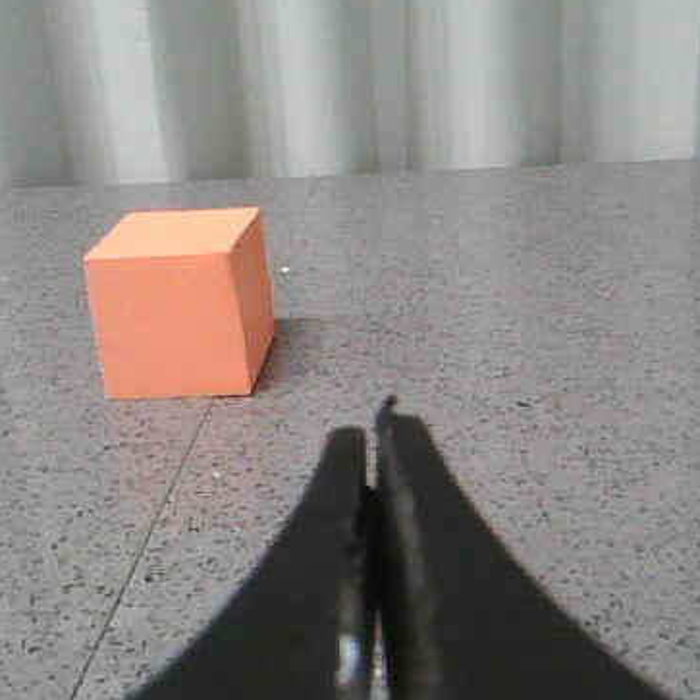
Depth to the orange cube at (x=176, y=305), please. 14.9 inches
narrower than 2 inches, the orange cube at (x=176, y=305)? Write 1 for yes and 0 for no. 0
